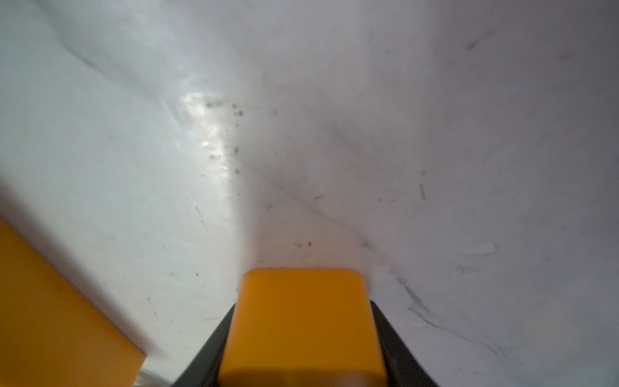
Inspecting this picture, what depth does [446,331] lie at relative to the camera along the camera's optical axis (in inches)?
4.29

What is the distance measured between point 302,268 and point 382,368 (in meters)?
0.036

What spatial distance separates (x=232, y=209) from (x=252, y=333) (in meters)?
0.036

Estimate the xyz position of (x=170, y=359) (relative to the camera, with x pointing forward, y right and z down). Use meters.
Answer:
(0.138, -0.086, 0.101)

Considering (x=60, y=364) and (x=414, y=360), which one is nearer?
(x=414, y=360)

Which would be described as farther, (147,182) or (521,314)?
(521,314)

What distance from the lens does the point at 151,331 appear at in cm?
11.4

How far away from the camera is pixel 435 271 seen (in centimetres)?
8.1

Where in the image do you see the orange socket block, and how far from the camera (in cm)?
(301, 328), 6.7 cm

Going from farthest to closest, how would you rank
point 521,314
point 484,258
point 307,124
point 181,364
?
1. point 181,364
2. point 521,314
3. point 484,258
4. point 307,124

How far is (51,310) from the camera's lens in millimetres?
85

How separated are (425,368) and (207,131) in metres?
0.181

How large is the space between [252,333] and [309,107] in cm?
6.4

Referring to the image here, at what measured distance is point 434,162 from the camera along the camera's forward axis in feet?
0.181

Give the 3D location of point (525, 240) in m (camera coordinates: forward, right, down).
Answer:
(0.071, 0.072, 0.015)

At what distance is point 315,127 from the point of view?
50mm

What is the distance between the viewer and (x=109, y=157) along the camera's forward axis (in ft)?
0.183

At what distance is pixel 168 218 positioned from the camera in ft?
0.223
